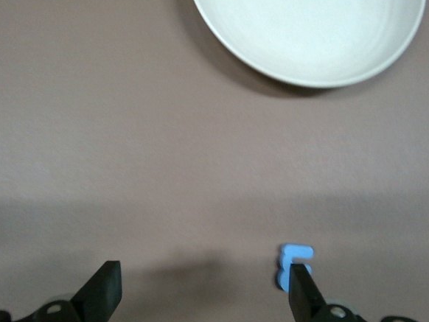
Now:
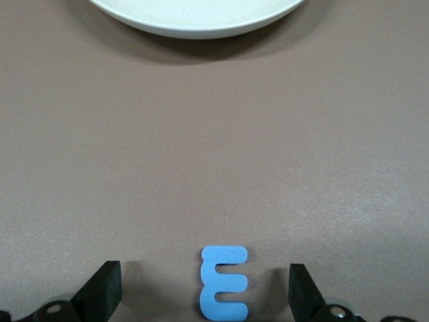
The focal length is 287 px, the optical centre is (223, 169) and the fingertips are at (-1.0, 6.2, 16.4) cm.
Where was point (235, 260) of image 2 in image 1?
[304, 256]
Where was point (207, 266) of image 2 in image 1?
[287, 258]
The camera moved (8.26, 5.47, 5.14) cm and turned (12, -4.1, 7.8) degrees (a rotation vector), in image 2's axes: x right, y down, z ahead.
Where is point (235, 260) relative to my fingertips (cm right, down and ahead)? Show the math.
Match in image 1: (304, 256)
Lens distortion: small
Corrected for the turn = (304, 256) rotated by (-12, 4.1, -7.8) degrees = (352, 315)
Shift in x = 352 - 235 = 117 px
Pixels from centre = 352 - 223 = 129 px
Depth = (focal length * move right - pixels from centre * move ahead) / shift = (287 * 8.26 - 129 * 5.14) / 117 = (2370.62 - 663.06) / 117 = 1707.56 / 117 = 14.6 cm
Right of the camera = (x - centre x) * depth / focal length = (235 - 223) * 14.6 / 287 = 0.6 cm
Down from the camera = (y - centre y) * depth / focal length = (260 - 169) * 14.6 / 287 = 4.6 cm
Offset = (right, down, depth) - fingertips = (0.6, 4.6, 14.6) - (-1.0, 6.2, 16.4) = (1.6, -1.6, -1.8) cm
Between the fingers? maybe
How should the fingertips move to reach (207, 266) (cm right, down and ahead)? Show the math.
Match in image 1: (287, 258)
Lens distortion: small
Corrected for the turn = (287, 258) rotated by (-12, 4.1, -7.8) degrees = (333, 320)
Shift in x = 333 - 207 = 126 px
Pixels from centre = 333 - 223 = 110 px
Depth = (focal length * move right - pixels from centre * move ahead) / shift = (287 * 8.26 - 110 * 5.14) / 126 = (2370.62 - 565.4) / 126 = 1805.22 / 126 = 14.3 cm
Right of the camera = (x - centre x) * depth / focal length = (207 - 223) * 14.3 / 287 = -0.8 cm
Down from the camera = (y - centre y) * depth / focal length = (266 - 169) * 14.3 / 287 = 4.8 cm
Offset = (right, down, depth) - fingertips = (-0.8, 4.8, 14.3) - (-1.0, 6.2, 16.4) = (0.2, -1.4, -2.1) cm
Between the fingers? maybe
